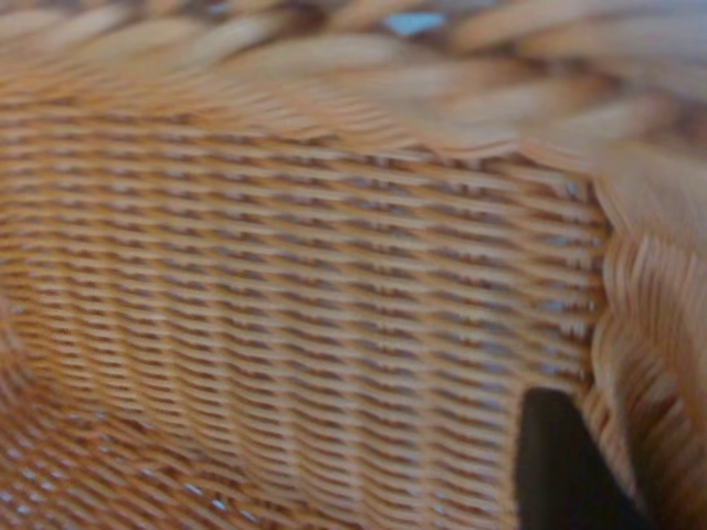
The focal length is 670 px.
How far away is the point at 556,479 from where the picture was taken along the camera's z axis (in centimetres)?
9.4

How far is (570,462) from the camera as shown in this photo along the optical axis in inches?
3.84

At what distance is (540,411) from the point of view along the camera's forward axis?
0.11 metres

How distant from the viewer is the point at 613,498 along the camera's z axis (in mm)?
89

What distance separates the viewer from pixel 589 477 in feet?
0.31

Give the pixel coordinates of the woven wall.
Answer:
(276, 277)

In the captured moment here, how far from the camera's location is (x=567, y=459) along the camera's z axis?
9.8 cm

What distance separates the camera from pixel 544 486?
0.311 ft
